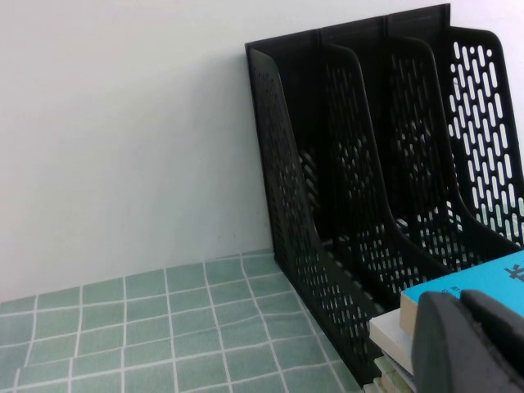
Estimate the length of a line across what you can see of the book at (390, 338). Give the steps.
Actual size ≈ 3.8 cm
Edge pixels: (381, 315), (403, 368)
Size in pixels = √((403 - 381)² + (368 - 315)²) = 57 px
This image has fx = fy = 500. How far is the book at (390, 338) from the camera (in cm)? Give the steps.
Depth = focal length · actual size / size in pixels = 500 · 3.8 / 57 = 33.3 cm
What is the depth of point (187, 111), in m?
0.56
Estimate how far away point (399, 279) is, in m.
0.51
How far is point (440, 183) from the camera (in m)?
0.55
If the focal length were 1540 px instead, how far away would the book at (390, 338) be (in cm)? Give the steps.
Depth = focal length · actual size / size in pixels = 1540 · 3.8 / 57 = 102.7 cm
